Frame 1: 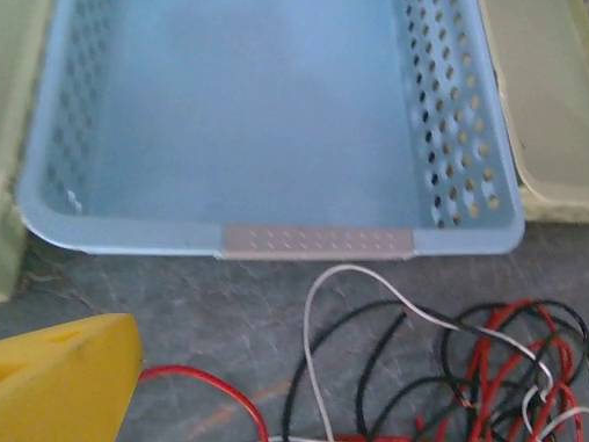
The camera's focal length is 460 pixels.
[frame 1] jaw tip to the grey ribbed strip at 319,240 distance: 9 centimeters
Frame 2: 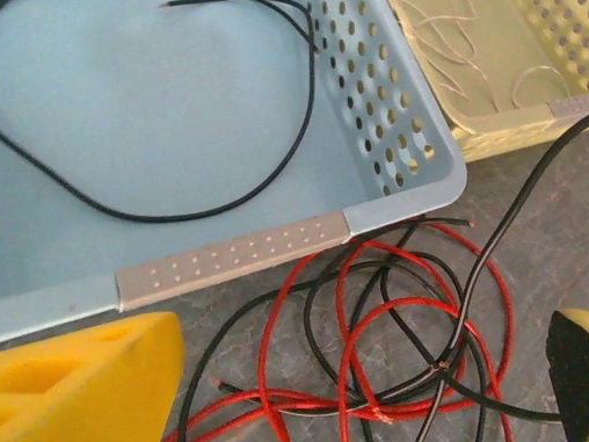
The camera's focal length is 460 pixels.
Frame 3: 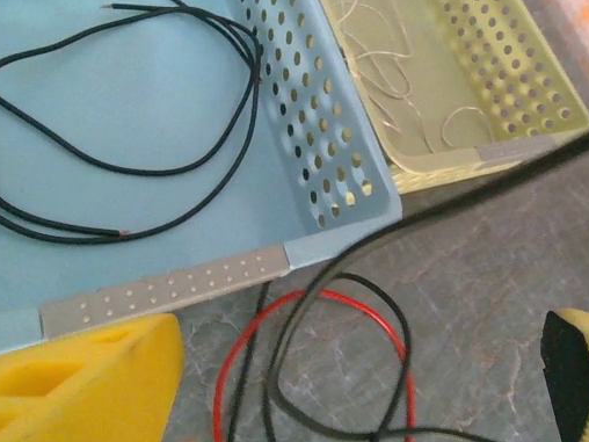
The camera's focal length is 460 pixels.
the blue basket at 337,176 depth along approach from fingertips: 15 centimeters
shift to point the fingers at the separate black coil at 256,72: 7 centimeters left; 0 centimeters up
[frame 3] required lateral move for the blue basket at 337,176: left
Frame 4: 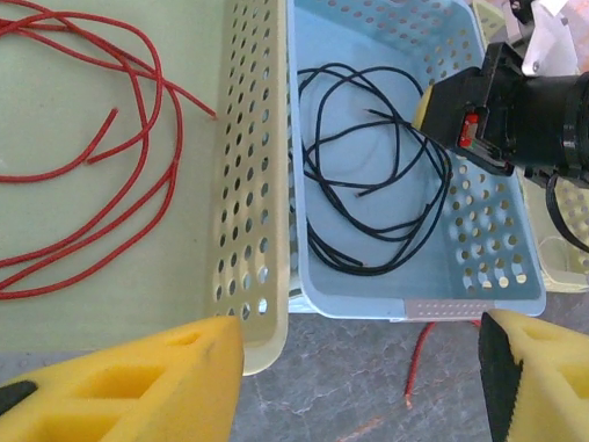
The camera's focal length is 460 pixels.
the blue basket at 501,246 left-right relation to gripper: right
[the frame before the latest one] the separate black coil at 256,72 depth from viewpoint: 28 centimeters
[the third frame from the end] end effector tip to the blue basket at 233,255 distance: 7 centimeters
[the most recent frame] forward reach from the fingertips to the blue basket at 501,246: 23 centimeters
